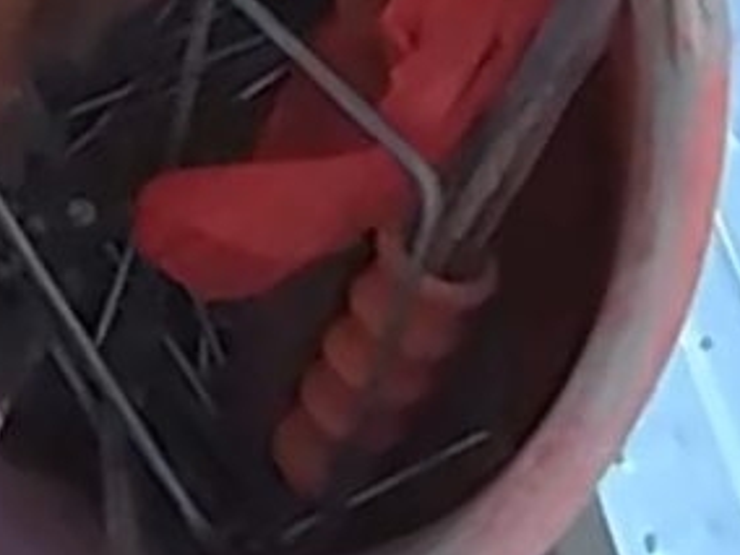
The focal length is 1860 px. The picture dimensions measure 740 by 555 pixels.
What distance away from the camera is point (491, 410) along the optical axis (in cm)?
54.5

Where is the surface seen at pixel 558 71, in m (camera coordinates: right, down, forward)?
(0.046, -0.050, 0.454)

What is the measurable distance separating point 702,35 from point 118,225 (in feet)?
0.757

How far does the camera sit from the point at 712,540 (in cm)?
58.0

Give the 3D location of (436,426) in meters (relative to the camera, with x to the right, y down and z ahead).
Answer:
(0.019, 0.042, 0.536)

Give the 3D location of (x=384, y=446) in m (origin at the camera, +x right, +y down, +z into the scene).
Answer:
(0.004, 0.047, 0.527)

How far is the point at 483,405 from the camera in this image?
543 mm

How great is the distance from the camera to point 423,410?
20.78 inches

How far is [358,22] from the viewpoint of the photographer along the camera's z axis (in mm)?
505

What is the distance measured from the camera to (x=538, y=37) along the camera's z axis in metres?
0.454

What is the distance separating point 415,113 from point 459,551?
0.120 metres

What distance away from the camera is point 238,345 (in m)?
0.573

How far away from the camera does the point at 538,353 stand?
1.791ft

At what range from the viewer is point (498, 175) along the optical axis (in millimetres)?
472
